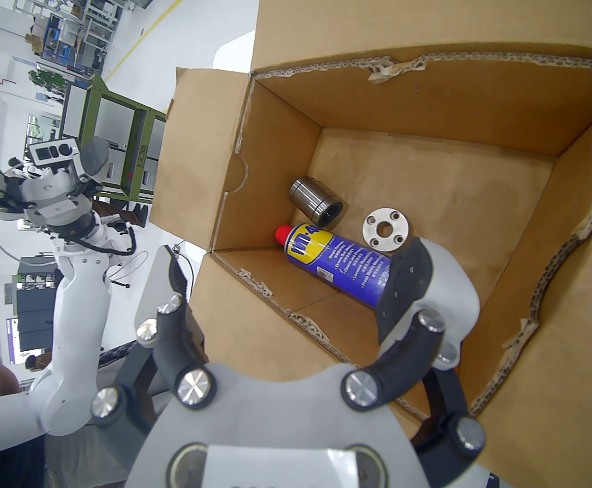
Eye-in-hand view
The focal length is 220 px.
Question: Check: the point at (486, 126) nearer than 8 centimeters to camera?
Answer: No

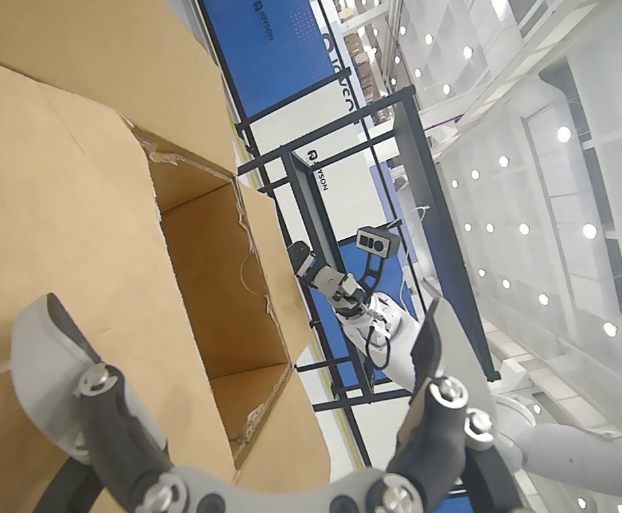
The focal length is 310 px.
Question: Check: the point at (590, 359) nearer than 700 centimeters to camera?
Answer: Yes

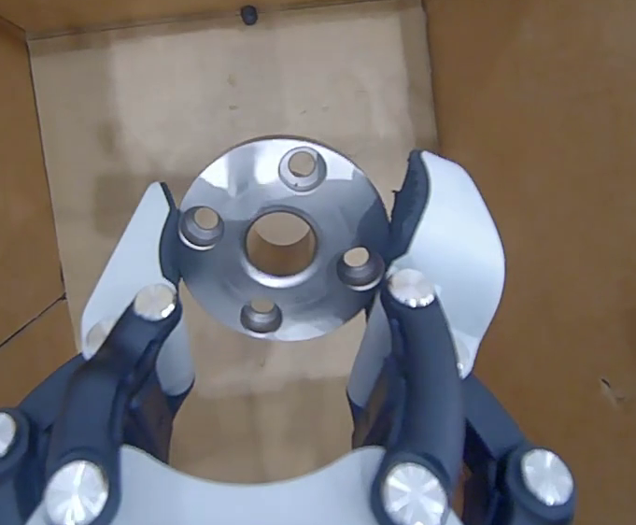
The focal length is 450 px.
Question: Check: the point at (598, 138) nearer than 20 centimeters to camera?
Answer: Yes

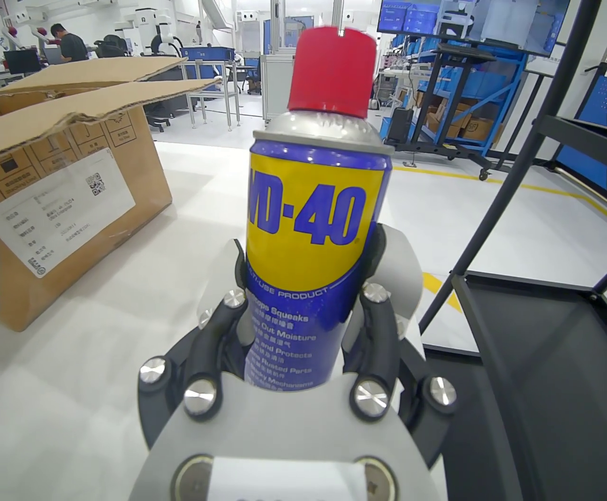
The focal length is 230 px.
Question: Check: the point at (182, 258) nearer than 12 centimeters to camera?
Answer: No

